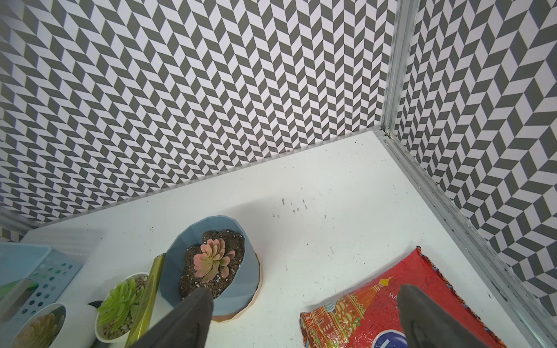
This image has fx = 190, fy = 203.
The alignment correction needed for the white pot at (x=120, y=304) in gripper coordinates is 25.7 centimetres left and 19.6 centimetres down.
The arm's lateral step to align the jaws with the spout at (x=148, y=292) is 19.8 centimetres left.
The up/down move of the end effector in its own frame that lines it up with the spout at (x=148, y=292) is 16.0 centimetres down.
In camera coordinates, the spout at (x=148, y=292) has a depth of 26.8 centimetres.
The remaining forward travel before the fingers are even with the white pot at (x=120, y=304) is 11.8 centimetres.
